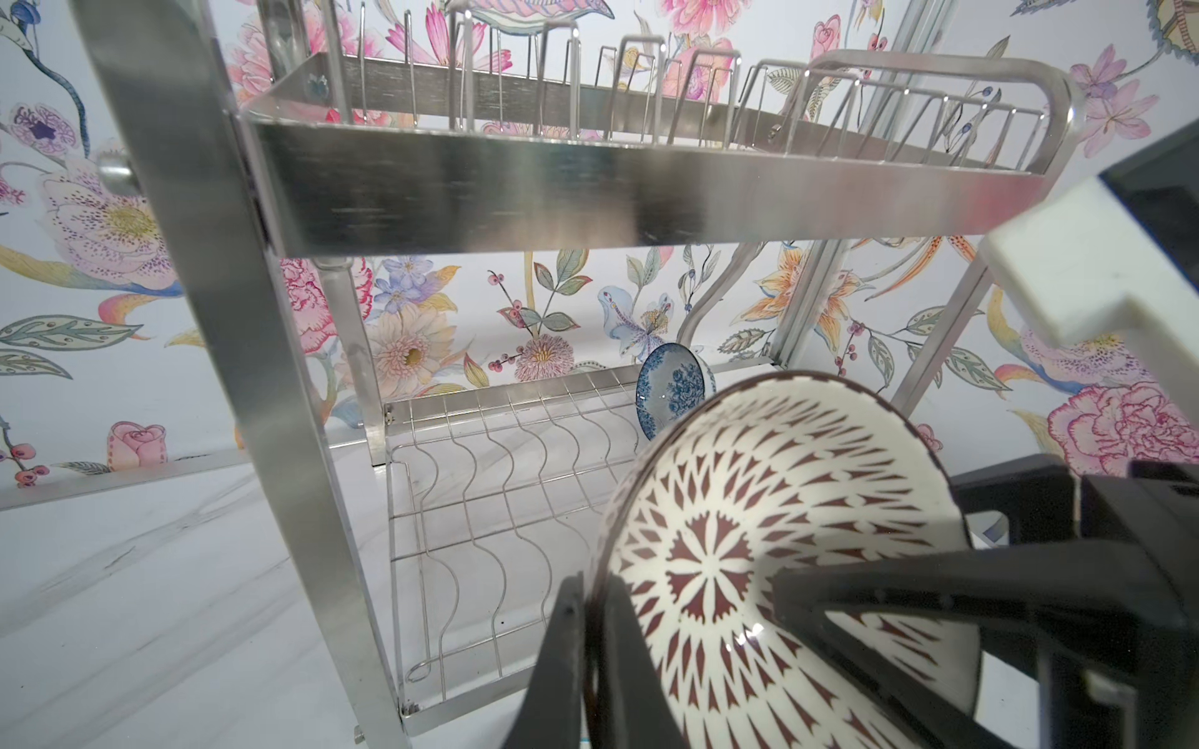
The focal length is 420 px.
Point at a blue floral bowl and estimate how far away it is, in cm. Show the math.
Pixel: (676, 381)
Opposite edges: (636, 407), (699, 359)
Apparent span = √((699 - 636)² + (407 - 359)²) = 79 px
Physical span ≈ 10.0 cm
Depth = focal length × physical span / apparent span = 420 × 10.0 / 79 = 53.2 cm
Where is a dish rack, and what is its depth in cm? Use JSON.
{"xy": [622, 167], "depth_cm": 13.1}
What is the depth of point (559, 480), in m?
0.44
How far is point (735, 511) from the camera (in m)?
0.14
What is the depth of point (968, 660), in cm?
11.4
